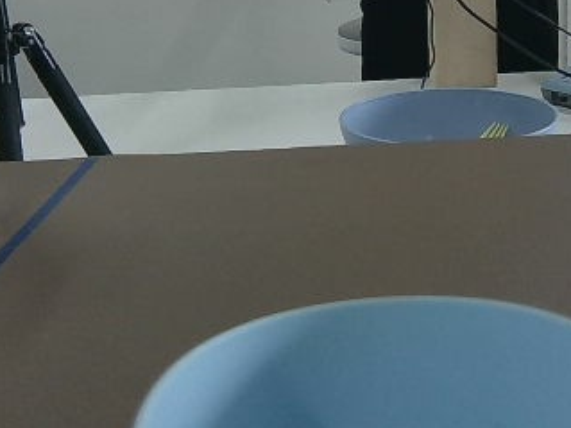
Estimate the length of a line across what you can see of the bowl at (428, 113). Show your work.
Actual size ≈ 19.5 cm
Edge pixels: (340, 119), (553, 109)
Apparent size = √((553 − 340)² + (119 − 109)²) = 213 px
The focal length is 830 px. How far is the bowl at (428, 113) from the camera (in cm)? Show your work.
Distance from the camera = focal length × actual size / apparent size = 830 × 19.5 / 213 = 76.0 cm
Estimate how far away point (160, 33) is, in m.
2.48
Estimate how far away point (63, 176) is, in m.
0.61
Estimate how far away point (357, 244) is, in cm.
47.0
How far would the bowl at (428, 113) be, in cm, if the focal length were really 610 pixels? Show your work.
Distance from the camera = focal length × actual size / apparent size = 610 × 19.5 / 213 = 55.8 cm
